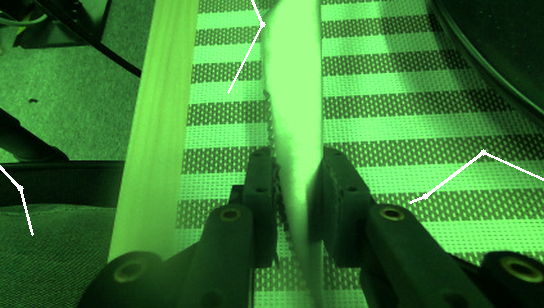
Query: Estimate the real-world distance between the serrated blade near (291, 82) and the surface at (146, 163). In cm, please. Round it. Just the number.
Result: 7
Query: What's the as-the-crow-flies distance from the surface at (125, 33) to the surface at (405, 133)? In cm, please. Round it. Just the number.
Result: 116
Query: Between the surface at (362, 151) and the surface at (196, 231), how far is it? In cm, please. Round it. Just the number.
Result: 7
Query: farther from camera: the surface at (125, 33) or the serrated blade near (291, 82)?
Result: surface at (125, 33)
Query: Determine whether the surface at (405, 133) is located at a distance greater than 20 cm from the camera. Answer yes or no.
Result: no
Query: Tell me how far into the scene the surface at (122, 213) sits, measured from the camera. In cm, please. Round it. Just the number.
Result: 11
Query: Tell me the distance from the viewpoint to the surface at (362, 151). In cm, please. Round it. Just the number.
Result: 12
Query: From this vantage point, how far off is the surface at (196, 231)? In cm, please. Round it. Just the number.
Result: 11
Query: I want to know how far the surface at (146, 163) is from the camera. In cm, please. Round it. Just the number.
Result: 12
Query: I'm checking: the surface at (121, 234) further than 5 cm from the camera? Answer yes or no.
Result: yes
